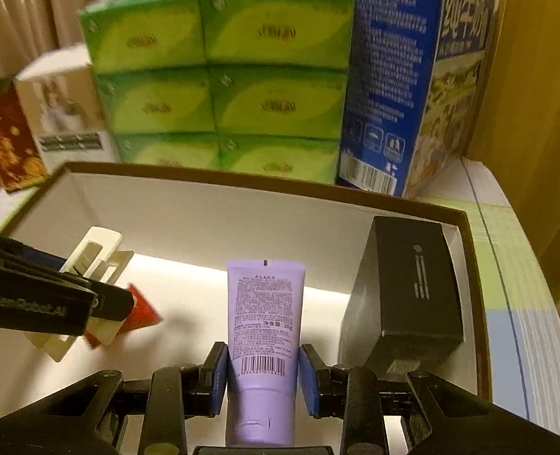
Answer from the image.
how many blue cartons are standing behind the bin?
there's one blue carton.

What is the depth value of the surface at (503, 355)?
The z-distance from the camera to the surface at (503, 355) is 0.257 m.

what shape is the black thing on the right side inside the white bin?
it's a rectangular box shape.

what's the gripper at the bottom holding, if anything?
a light purple squeeze tube

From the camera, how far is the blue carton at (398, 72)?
Judging by eye, the blue carton at (398, 72) is 0.292 m from the camera.

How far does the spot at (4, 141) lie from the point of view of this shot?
The z-distance from the camera to the spot at (4, 141) is 0.363 m.

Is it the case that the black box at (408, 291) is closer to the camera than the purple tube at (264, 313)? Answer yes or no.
no

